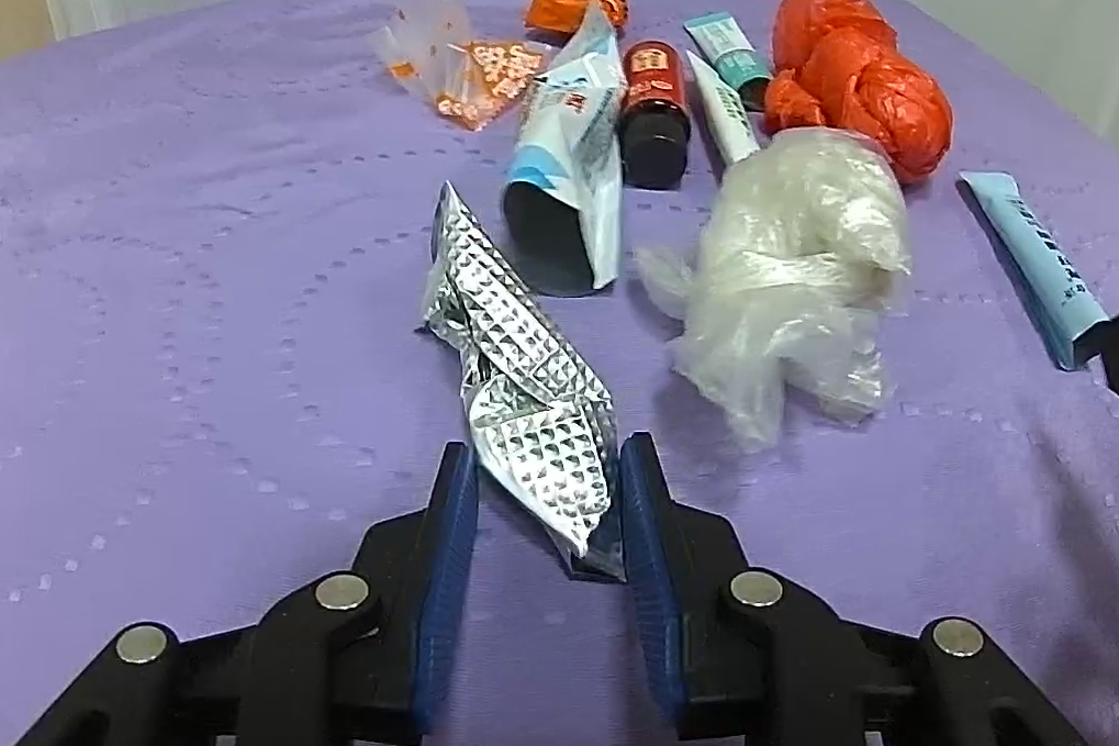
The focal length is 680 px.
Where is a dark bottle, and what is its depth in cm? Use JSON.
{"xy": [653, 109], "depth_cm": 20.5}
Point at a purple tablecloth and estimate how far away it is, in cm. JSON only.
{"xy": [99, 274], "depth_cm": 17.8}
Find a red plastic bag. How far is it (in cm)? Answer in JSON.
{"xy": [857, 87], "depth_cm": 19.1}
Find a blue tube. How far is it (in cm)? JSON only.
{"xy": [1038, 263], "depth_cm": 15.9}
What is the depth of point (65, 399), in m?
0.140
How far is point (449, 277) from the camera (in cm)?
13.6
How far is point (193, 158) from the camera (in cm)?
22.9
